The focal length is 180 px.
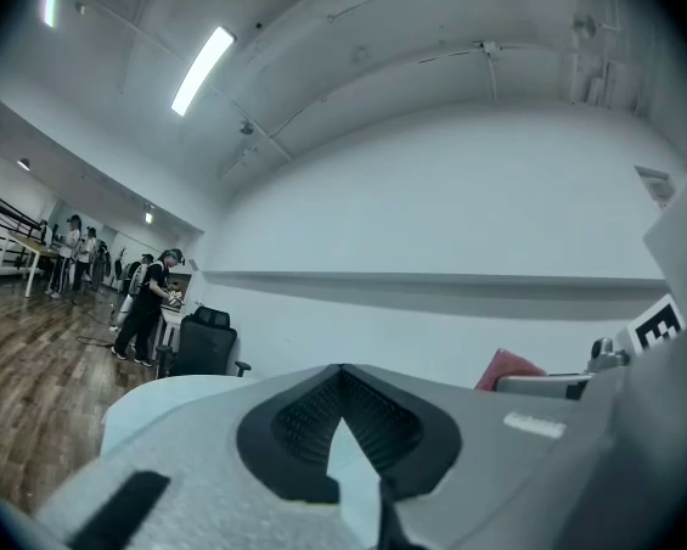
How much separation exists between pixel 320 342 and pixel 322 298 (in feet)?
1.001

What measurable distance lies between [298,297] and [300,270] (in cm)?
25.7

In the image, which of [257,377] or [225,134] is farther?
[225,134]

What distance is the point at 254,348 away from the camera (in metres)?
1.432

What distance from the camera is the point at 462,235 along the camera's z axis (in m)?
0.815

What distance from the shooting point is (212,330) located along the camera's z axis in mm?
1393

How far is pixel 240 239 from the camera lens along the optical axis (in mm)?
2010

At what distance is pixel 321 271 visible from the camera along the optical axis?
3.818 ft

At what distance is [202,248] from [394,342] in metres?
3.199

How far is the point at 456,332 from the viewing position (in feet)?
2.638

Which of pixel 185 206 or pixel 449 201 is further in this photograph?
pixel 185 206

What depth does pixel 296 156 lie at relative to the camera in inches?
83.34

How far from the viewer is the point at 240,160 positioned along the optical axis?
2.197 m

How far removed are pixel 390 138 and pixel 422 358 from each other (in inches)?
66.38

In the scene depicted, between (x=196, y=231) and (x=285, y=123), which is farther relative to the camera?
(x=196, y=231)

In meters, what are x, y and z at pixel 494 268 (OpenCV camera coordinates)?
(0.669, -0.032, 0.692)

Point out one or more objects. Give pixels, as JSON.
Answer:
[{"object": "meat", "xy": [504, 369]}]

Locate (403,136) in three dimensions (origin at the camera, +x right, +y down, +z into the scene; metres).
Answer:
(0.505, -1.152, 1.297)
